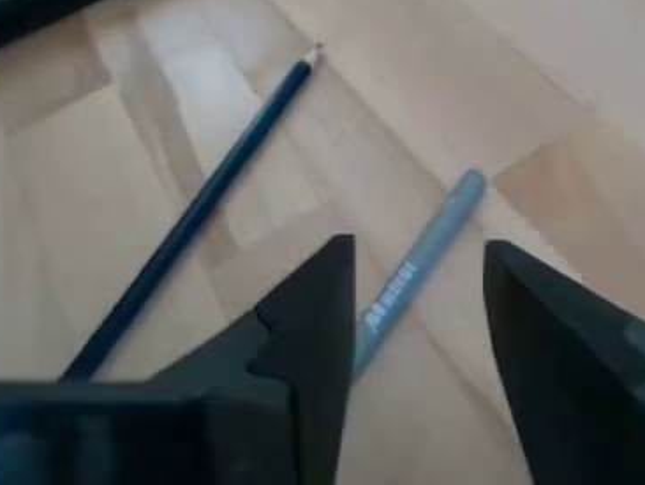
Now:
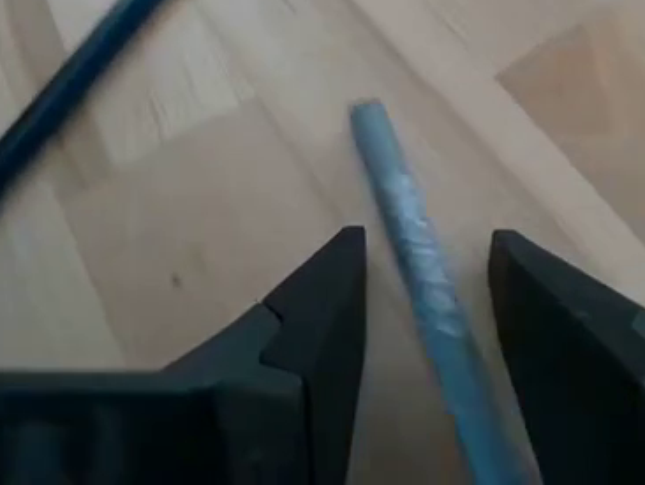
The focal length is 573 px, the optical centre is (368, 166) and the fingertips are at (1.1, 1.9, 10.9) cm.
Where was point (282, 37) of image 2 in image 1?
[345, 158]
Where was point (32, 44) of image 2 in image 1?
[181, 172]
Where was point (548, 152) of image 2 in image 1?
[529, 233]
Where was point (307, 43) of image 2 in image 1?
[362, 162]
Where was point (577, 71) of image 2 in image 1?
[544, 176]
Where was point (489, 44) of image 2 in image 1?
[485, 160]
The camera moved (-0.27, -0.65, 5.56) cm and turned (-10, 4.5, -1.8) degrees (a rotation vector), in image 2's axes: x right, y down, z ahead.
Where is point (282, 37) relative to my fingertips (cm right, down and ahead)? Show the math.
Same point in image 1: (345, 158)
Lens distortion: small
Without the rotation = (345, 158) rotated by (10, -4.5, 1.8) degrees = (301, 55)
Disparity in x = 301 - 282 = 19 px
Pixels from centre = 301 - 368 = -67 px
Depth = (focal length * move right - pixels from centre * move ahead) / disparity = (573 * (-0.27) - (-67) * 5.56) / 19 = (-154.71 - (-372.52)) / 19 = 217.81 / 19 = 11.5 cm
Right of the camera = (x - centre x) * depth / focal length = (282 - 368) * 11.5 / 573 = -1.7 cm
Down from the camera = (y - centre y) * depth / focal length = (37 - 166) * 11.5 / 573 = -2.6 cm
Offset = (right, down, depth) - fingertips = (-1.7, -2.6, 11.5) - (1.1, 1.9, 10.9) = (-2.8, -4.5, 0.6) cm
Between the fingers? no
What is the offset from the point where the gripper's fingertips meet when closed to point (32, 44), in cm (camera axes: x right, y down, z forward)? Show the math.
Same point in image 1: (181, 172)
Lens distortion: small
Without the rotation = (181, 172) rotated by (10, -4.5, 1.8) degrees = (128, 63)
Disparity in x = 128 - 32 = 96 px
Pixels from centre = 128 - 368 = -240 px
Depth = (focal length * move right - pixels from centre * move ahead) / disparity = (573 * (-0.27) - (-240) * 5.56) / 96 = (-154.71 - (-1334.4)) / 96 = 1179.69 / 96 = 12.3 cm
Right of the camera = (x - centre x) * depth / focal length = (32 - 368) * 12.3 / 573 = -7.2 cm
Down from the camera = (y - centre y) * depth / focal length = (44 - 166) * 12.3 / 573 = -2.6 cm
Offset = (right, down, depth) - fingertips = (-7.2, -2.6, 12.3) - (1.1, 1.9, 10.9) = (-8.3, -4.5, 1.4) cm
Between the fingers? no
